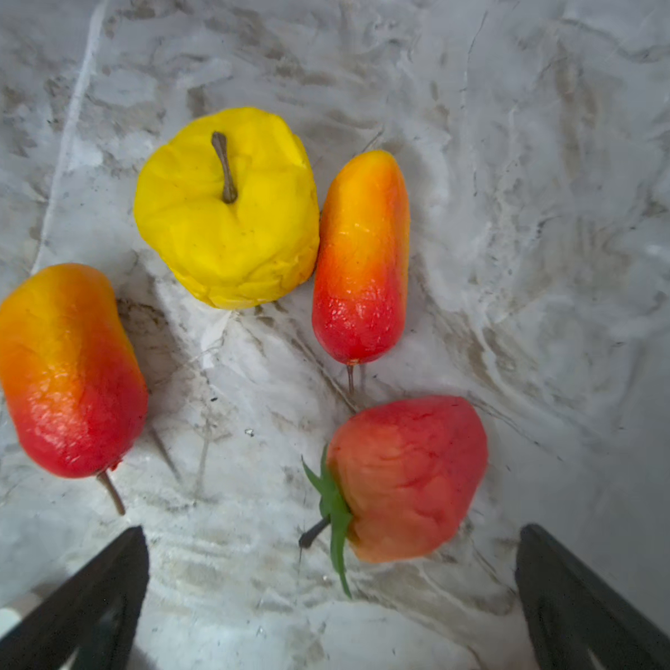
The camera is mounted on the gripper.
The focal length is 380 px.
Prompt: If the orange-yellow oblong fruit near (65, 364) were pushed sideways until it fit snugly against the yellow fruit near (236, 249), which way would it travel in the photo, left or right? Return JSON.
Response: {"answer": "right"}

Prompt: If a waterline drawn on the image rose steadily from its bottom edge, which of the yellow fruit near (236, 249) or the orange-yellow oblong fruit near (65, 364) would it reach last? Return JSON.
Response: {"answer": "the yellow fruit"}

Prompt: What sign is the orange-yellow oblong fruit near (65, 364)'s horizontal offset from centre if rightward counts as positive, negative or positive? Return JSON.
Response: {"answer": "negative"}

